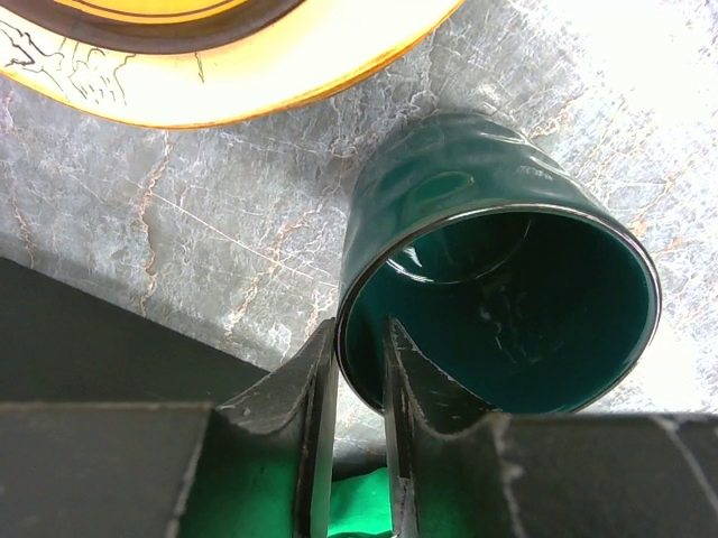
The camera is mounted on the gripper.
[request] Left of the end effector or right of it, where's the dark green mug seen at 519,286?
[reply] right
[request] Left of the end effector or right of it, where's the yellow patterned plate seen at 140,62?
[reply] left
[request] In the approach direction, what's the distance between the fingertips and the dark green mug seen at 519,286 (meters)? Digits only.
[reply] 0.030
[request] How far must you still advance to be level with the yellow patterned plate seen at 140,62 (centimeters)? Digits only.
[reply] 5.2
